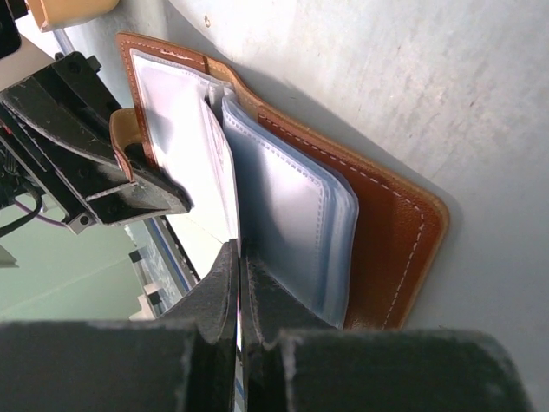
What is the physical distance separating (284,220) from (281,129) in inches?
1.11

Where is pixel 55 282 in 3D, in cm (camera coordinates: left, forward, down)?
(99.1, 161.0, 34.6)

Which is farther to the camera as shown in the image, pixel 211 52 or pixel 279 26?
pixel 211 52

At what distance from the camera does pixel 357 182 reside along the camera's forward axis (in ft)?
0.301

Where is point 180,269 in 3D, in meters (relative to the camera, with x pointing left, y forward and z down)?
(0.103, 0.403, 0.069)

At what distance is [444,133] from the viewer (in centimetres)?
6.9

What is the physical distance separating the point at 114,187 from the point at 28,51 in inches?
4.24

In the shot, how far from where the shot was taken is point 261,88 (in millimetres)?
117

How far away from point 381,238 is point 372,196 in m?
0.011

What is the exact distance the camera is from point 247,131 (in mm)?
116

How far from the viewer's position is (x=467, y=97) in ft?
0.206

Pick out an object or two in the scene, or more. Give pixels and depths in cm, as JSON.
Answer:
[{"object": "card holder", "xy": [394, 233], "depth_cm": 8.8}]

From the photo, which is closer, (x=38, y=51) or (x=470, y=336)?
(x=470, y=336)

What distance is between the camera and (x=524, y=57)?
54 mm

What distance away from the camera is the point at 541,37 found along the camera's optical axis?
52 millimetres

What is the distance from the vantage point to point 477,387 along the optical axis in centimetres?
3.1

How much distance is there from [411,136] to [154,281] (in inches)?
33.26

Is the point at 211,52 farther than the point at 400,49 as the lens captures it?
Yes
